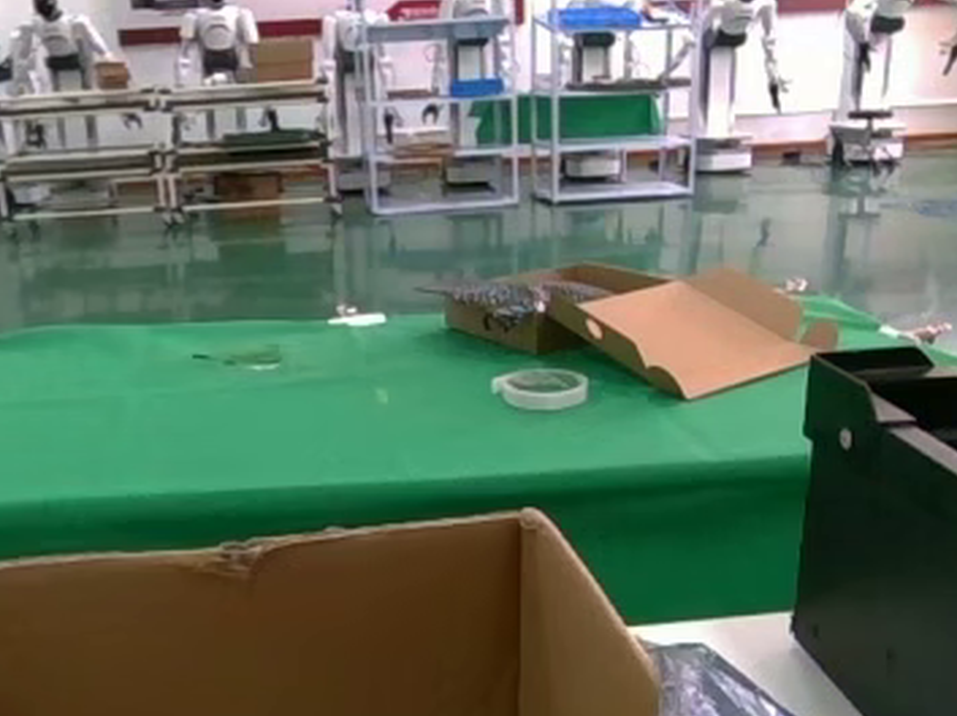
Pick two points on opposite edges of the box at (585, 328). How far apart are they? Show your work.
Real size ≈ 43.7 cm
Edge pixels: (450, 323), (835, 338)
Size in the image = √((835 − 450)² + (338 − 323)²) = 385 px
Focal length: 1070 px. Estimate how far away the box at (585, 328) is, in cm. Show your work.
Distance = focal length × real size / size in the image = 1070 × 43.7 / 385 = 121.5 cm
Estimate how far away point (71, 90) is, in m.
6.736
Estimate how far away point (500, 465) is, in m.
0.915
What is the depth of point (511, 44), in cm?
651.6
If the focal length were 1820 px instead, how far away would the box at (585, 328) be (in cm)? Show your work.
Distance = focal length × real size / size in the image = 1820 × 43.7 / 385 = 206.6 cm
